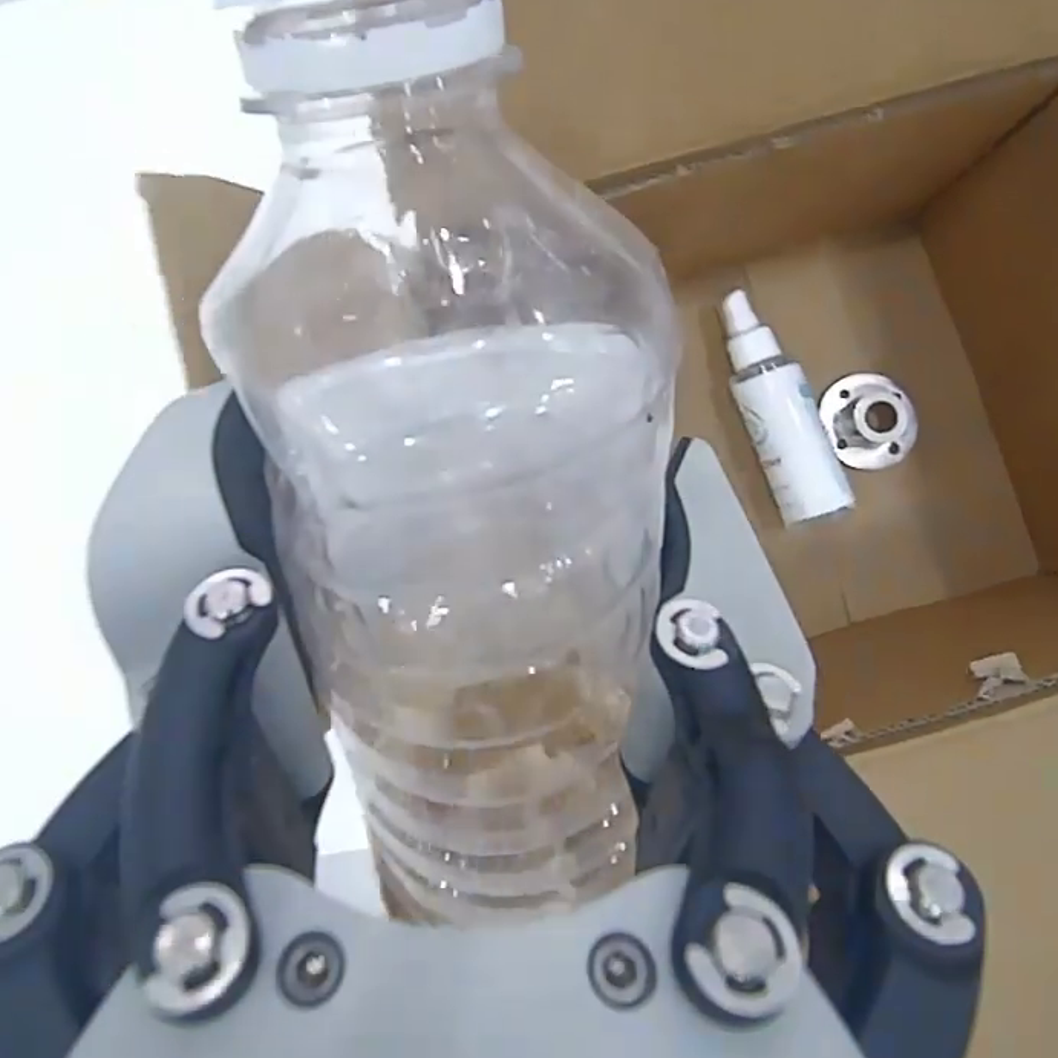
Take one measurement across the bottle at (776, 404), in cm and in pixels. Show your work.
Actual size ≈ 13.6 cm
Edge pixels: (731, 291), (822, 517)
Size in pixels = √((822 - 731)² + (517 - 291)²) = 244 px
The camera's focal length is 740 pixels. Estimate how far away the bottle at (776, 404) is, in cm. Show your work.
Distance from the camera = focal length · actual size / size in pixels = 740 · 13.6 / 244 = 41.2 cm
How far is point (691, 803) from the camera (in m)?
0.08
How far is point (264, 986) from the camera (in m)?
0.06
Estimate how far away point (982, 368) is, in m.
0.42
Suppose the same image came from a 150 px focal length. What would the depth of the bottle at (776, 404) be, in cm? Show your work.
Distance from the camera = focal length · actual size / size in pixels = 150 · 13.6 / 244 = 8.4 cm
